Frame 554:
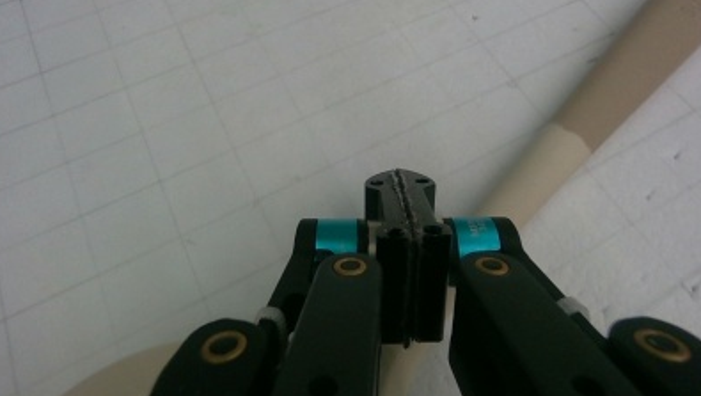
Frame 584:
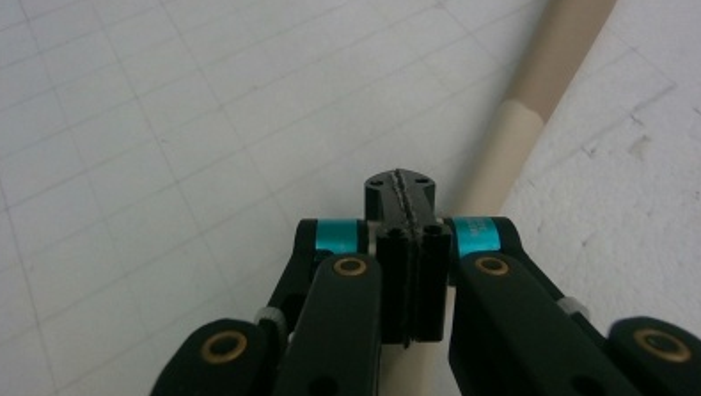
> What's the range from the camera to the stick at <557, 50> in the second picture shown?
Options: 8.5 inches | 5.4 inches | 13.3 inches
5.4 inches
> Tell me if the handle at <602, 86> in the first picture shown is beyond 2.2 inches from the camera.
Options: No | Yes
Yes
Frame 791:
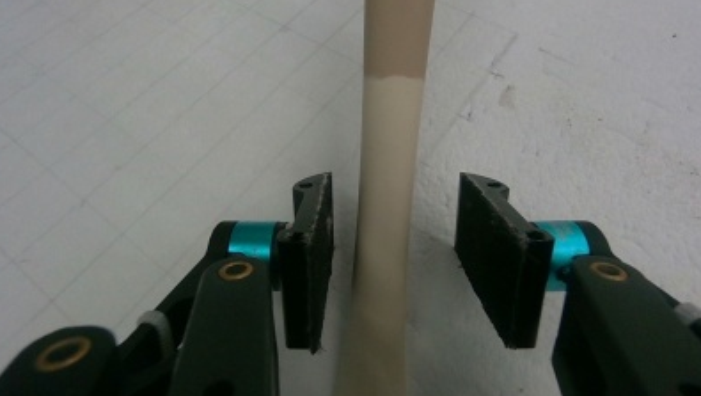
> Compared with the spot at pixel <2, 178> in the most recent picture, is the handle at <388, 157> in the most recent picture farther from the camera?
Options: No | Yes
No
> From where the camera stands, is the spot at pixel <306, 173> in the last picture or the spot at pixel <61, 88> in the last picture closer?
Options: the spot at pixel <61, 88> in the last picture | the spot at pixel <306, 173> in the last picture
the spot at pixel <306, 173> in the last picture
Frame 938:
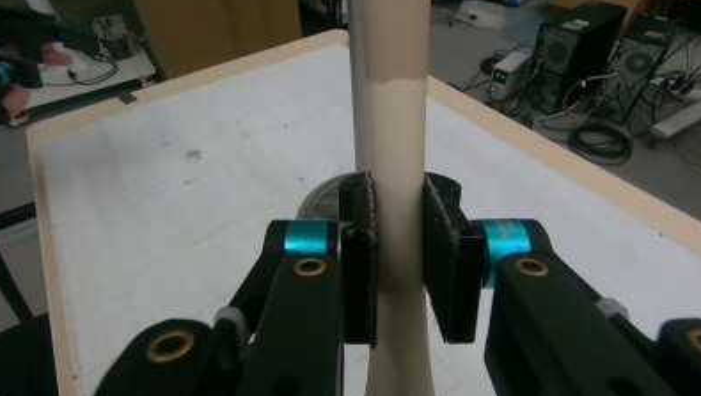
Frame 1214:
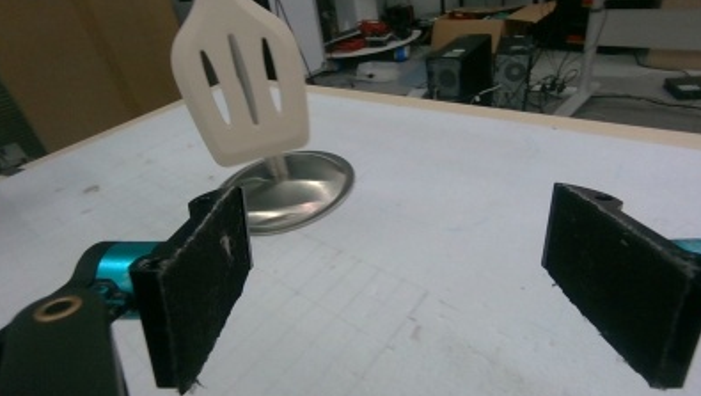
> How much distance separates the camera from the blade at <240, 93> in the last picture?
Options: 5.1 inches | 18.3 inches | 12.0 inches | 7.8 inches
12.0 inches
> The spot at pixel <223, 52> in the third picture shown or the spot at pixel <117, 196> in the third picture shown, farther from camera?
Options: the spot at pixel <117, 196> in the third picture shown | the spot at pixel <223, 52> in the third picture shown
the spot at pixel <223, 52> in the third picture shown
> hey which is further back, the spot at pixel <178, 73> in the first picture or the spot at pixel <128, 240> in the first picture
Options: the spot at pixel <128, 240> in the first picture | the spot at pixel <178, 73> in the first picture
the spot at pixel <178, 73> in the first picture
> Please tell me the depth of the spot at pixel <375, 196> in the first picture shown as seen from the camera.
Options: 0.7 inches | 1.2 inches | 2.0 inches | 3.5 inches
3.5 inches
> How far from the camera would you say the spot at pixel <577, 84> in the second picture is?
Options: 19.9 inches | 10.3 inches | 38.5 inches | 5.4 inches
5.4 inches
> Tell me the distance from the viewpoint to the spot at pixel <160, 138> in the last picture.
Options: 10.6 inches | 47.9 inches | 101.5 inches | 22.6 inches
22.6 inches
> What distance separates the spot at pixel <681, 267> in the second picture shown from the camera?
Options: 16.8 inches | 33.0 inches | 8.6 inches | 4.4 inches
4.4 inches
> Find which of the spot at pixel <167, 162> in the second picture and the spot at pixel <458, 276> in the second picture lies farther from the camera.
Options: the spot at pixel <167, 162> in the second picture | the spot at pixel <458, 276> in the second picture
the spot at pixel <167, 162> in the second picture
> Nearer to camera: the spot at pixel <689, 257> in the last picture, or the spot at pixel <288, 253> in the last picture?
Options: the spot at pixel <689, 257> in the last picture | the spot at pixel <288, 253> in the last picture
the spot at pixel <689, 257> in the last picture
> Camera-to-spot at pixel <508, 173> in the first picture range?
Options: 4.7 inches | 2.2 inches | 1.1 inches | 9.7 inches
4.7 inches
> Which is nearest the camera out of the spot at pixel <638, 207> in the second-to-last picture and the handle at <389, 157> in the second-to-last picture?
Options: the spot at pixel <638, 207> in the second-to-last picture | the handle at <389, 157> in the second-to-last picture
the handle at <389, 157> in the second-to-last picture
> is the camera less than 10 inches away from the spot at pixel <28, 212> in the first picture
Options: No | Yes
Yes
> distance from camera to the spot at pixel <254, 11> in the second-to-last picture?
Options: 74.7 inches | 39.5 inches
74.7 inches
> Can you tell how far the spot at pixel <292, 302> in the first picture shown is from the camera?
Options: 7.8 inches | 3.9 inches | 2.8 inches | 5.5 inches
2.8 inches
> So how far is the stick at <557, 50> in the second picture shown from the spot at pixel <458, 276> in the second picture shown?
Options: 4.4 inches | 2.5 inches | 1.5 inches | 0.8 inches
4.4 inches
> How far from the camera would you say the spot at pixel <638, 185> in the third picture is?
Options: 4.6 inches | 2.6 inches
4.6 inches
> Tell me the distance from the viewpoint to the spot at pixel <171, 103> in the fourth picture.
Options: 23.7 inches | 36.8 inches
23.7 inches
